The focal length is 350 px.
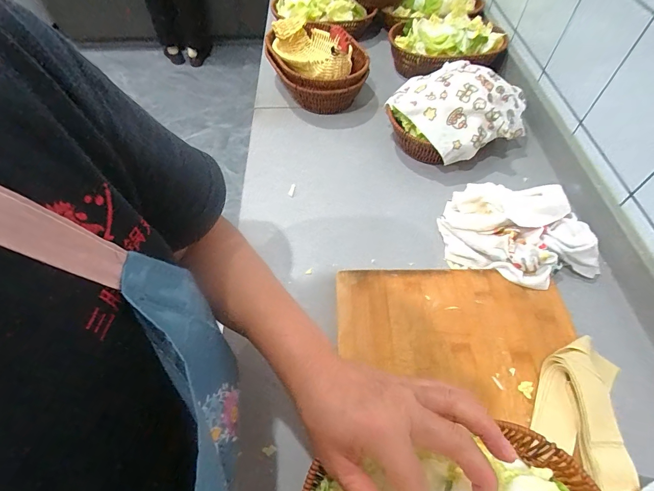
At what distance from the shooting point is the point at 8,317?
0.14 meters

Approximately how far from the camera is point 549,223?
1.531 ft

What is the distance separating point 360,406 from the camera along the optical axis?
22.9 centimetres

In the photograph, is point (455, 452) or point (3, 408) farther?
point (455, 452)

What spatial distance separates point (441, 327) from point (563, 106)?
423mm

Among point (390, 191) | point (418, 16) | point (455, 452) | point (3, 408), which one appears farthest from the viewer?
point (418, 16)

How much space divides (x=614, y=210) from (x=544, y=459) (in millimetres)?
358

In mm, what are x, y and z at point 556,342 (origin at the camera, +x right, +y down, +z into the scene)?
(259, 110, 390)

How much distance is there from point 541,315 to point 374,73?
578mm

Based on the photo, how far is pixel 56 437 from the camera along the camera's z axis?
0.526 feet

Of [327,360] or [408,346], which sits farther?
[408,346]

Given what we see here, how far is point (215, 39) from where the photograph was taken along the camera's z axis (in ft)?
7.33

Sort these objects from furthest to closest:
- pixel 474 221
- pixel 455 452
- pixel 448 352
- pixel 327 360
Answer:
pixel 474 221 > pixel 448 352 > pixel 327 360 > pixel 455 452

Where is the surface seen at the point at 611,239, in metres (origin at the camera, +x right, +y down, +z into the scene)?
(0.385, -0.009, 0.467)

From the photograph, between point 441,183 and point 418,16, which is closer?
point 441,183

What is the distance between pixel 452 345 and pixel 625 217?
0.991ft

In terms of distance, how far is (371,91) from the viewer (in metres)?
0.72

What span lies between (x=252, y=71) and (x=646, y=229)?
6.919ft

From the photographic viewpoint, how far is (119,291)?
0.620 ft

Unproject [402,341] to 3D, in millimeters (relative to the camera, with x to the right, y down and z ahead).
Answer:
(87, 110, 399)

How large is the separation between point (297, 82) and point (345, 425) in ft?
1.82

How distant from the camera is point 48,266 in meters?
0.16

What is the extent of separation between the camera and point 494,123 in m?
0.52
